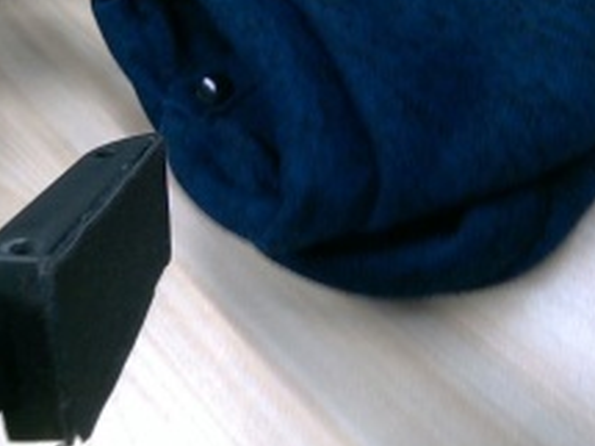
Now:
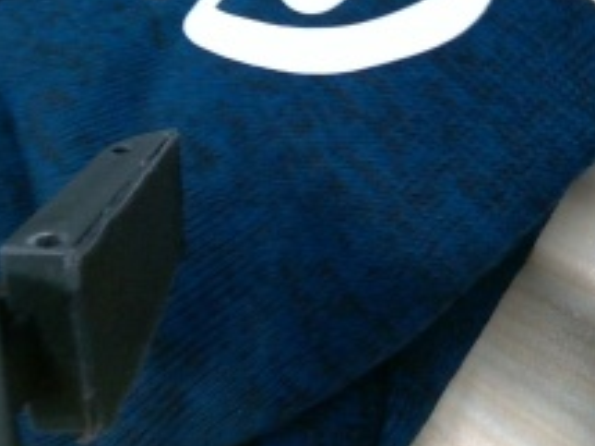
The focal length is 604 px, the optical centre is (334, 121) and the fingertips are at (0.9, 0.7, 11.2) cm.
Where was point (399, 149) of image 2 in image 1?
[594, 20]
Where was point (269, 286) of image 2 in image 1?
[491, 100]
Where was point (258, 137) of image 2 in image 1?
[479, 15]
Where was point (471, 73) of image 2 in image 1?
out of view
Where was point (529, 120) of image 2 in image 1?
out of view
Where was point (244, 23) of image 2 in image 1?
out of view
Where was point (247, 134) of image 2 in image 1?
[470, 12]
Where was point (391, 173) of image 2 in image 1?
[588, 33]
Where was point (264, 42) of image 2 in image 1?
out of view
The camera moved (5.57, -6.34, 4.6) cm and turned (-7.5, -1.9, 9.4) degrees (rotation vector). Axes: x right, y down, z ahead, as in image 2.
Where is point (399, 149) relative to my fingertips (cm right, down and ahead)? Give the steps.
Match in image 1: (594, 20)
Lens distortion: small
Corrected for the turn = (594, 20) rotated by (7.5, 1.9, -9.4) degrees = (600, -111)
Parallax in y = -111 - 149 = -260 px
Pixels from centre = -111 - 121 = -232 px
Depth = (focal length × move down - pixels from centre × move ahead) / parallax = (604 × (-6.34) - (-232) × 4.6) / (-260) = (-3829.36 - (-1067.2)) / (-260) = -2762.16 / (-260) = 10.6 cm
Right of the camera = (x - centre x) × depth / focal length = (399 - 334) × 10.6 / 604 = 1.1 cm
Down from the camera = (y - centre y) × depth / focal length = (149 - 121) × 10.6 / 604 = 0.5 cm
Offset = (right, down, depth) - fingertips = (1.1, 0.5, 10.6) - (0.9, 0.7, 11.2) = (0.2, -0.2, -0.6) cm
If I closed now, would that point be between the fingertips? yes
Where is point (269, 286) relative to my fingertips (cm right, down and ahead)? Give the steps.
Match in image 1: (491, 100)
Lens distortion: small
Corrected for the turn = (491, 100) rotated by (7.5, 1.9, -9.4) degrees = (503, -8)
Parallax in y = -8 - 286 = -294 px
Pixels from centre = -8 - 121 = -129 px
Depth = (focal length × move down - pixels from centre × move ahead) / parallax = (604 × (-6.34) - (-129) × 4.6) / (-294) = (-3829.36 - (-593.4)) / (-294) = -3235.96 / (-294) = 11.0 cm
Right of the camera = (x - centre x) × depth / focal length = (269 - 334) × 11.0 / 604 = -1.2 cm
Down from the camera = (y - centre y) × depth / focal length = (286 - 121) × 11.0 / 604 = 3.0 cm
Offset = (right, down, depth) - fingertips = (-1.2, 3.0, 11.0) - (0.9, 0.7, 11.2) = (-2.1, 2.3, -0.2) cm
If I closed now, would that point be between the fingertips? no
